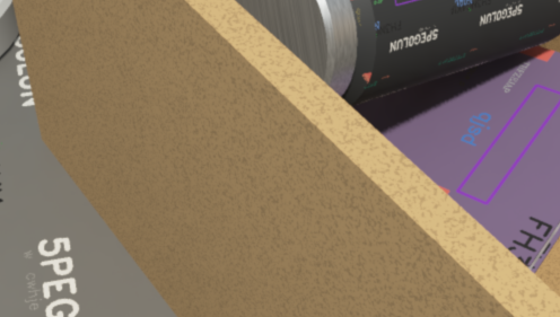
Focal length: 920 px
Prompt: The surface at (3, 201) or the surface at (517, 116), farther from camera?
Response: The surface at (3, 201)

Prompt: Need to know the nearer one: the surface at (534, 288) or the surface at (114, 137).
Response: The surface at (534, 288)

Prompt: More than 20 centimeters between the camera and the surface at (267, 24)? Answer yes or no.
Response: Yes

Prompt: Of the two, the surface at (20, 170) and the surface at (460, 251), which one is farther back?
Response: The surface at (20, 170)

Prompt: The surface at (267, 24) is how far from the surface at (460, 251), in cm? Roughly is fine.
Response: 16 centimeters

Prompt: Measure how far the surface at (114, 137) and the surface at (517, 116) are from each other. Report lengths in cm. Roughly is fine.
Response: 19 centimeters

